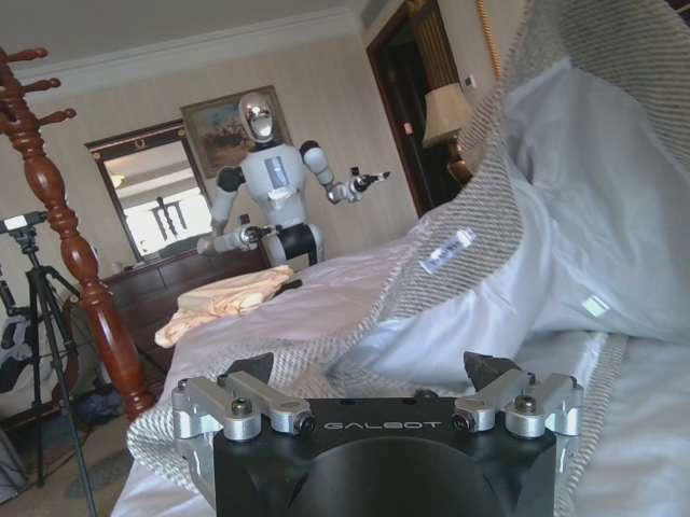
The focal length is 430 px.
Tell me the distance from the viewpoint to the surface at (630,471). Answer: 1.0 feet
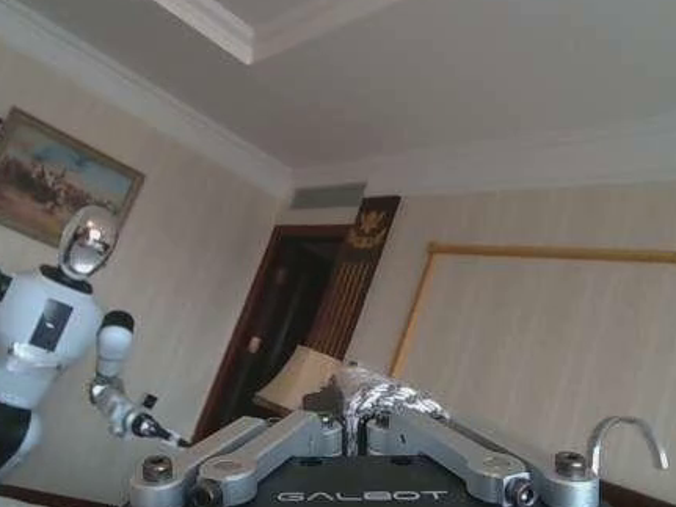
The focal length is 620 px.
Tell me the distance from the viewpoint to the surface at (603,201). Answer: 7.9 feet
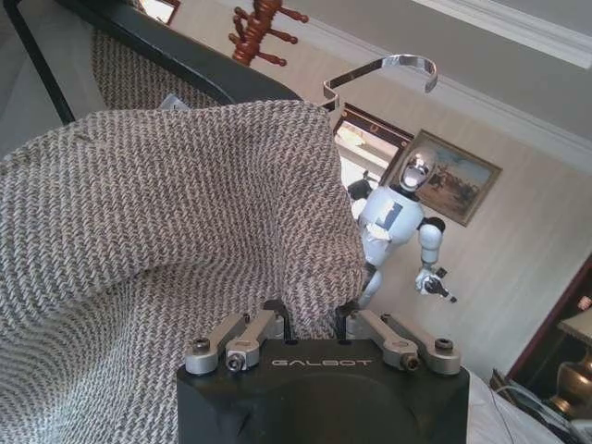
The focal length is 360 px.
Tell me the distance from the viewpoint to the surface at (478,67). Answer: 9.4 feet
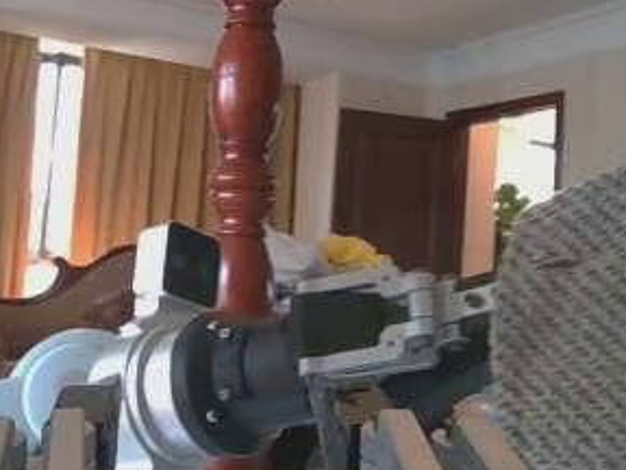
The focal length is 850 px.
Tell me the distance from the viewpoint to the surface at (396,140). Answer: 17.9 feet
